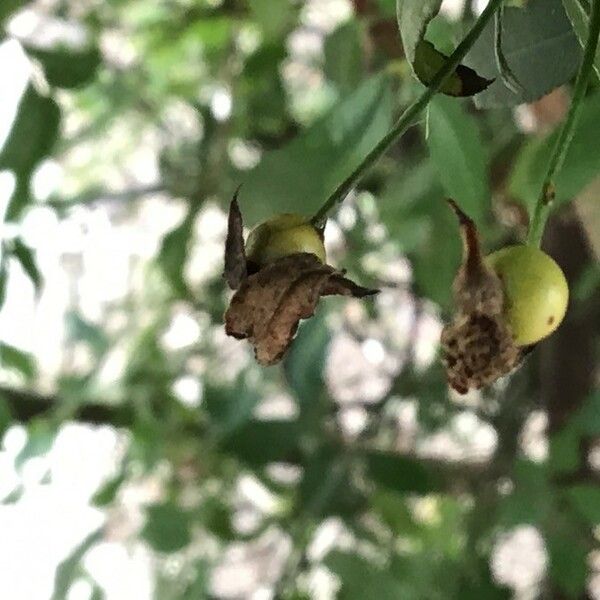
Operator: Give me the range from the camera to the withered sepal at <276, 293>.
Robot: 19.8 cm.
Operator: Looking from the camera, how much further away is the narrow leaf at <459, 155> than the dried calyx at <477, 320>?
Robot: 7.3 cm.
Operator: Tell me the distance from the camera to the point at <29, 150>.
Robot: 35.7 cm.
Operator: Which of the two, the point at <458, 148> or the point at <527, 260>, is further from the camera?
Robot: The point at <458, 148>.
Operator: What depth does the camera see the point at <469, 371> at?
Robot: 20.4 cm.
